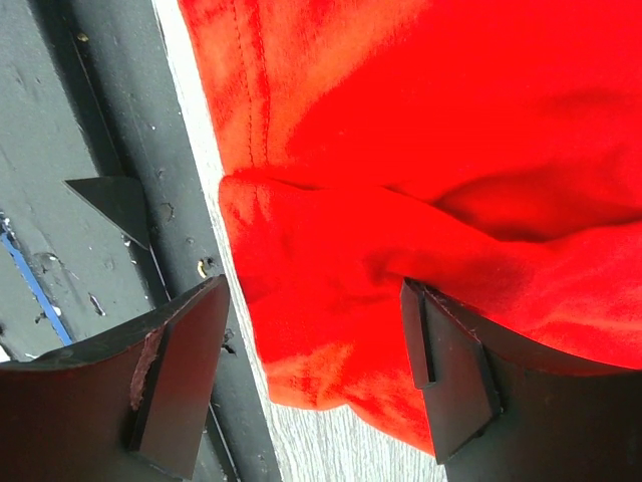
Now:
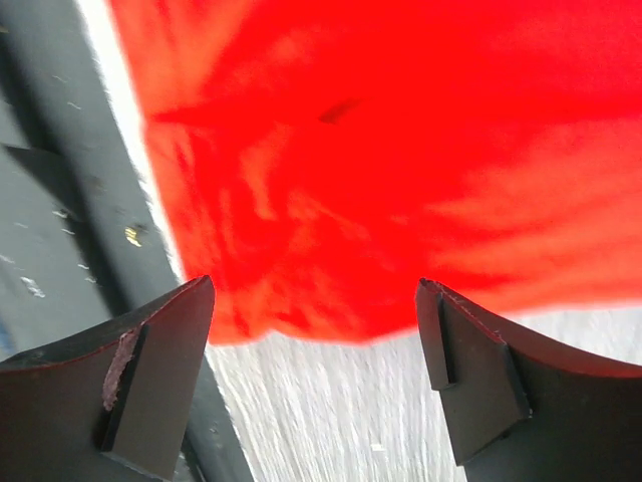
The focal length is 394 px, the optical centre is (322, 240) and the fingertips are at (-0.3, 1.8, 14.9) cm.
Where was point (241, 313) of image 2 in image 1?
[309, 379]
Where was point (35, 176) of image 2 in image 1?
[101, 210]
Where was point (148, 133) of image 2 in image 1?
[224, 184]
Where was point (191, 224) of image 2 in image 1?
[261, 281]
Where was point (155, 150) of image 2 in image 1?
[232, 203]
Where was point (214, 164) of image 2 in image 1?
[295, 223]
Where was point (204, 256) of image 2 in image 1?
[272, 314]
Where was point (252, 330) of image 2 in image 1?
[319, 401]
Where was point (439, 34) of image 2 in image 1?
out of view
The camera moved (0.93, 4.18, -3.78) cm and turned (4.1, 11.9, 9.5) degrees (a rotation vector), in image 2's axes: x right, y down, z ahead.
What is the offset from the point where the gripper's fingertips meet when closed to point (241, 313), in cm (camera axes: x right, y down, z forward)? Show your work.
Match in image 1: (309, 379)
Lens distortion: small
Corrected for the turn = (309, 379) rotated by (-4.1, -11.9, -9.5) degrees = (251, 422)
Parallax in y = 422 - 313 = 109 px
Pixels from centre = 422 - 240 = 182 px
Depth = (focal length * move down - pixels from centre * move ahead) / parallax = (394 * 4.18 - 182 * (-3.78)) / 109 = (1646.92 - (-687.96)) / 109 = 2334.88 / 109 = 21.4 cm
Right of the camera = (x - centre x) * depth / focal length = (241 - 322) * 21.4 / 394 = -4.4 cm
Down from the camera = (y - centre y) * depth / focal length = (313 - 240) * 21.4 / 394 = 4.0 cm
From the fingertips = (right, down, depth) - fingertips = (-4.4, 4.0, 21.4) - (-0.3, 1.8, 14.9) = (-4.1, 2.2, 6.5) cm
Would closing now pinch that exact spot? no
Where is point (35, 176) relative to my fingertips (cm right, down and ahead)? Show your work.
Match in image 1: (101, 210)
Lens distortion: small
Corrected for the turn = (101, 210) rotated by (-4.1, -11.9, -9.5) degrees = (-22, 286)
Parallax in y = 286 - 176 = 110 px
Pixels from centre = 286 - 240 = 46 px
Depth = (focal length * move down - pixels from centre * move ahead) / parallax = (394 * 4.18 - 46 * (-3.78)) / 110 = (1646.92 - (-173.88)) / 110 = 1820.8 / 110 = 16.6 cm
Right of the camera ~ -12.3 cm
Down from the camera ~ -2.7 cm
From the fingertips = (right, down, depth) - fingertips = (-12.3, -2.7, 16.6) - (-0.3, 1.8, 14.9) = (-12.0, -4.5, 1.7) cm
Would closing now pinch that exact spot? no
